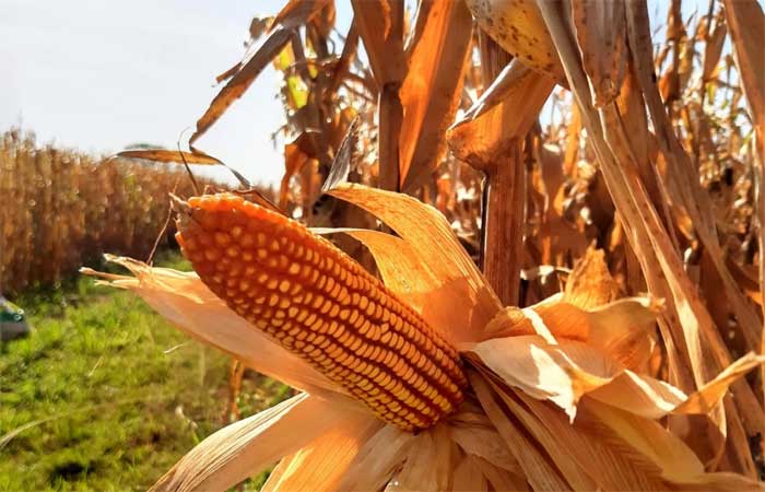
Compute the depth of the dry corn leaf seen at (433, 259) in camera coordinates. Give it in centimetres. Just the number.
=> 53.7
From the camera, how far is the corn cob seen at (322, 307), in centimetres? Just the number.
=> 46.6
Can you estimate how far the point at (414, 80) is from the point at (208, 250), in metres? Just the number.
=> 0.296
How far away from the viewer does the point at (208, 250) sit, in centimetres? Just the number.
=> 42.9
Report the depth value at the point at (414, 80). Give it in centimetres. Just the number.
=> 68.2
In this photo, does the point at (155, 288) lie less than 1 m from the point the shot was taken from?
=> Yes
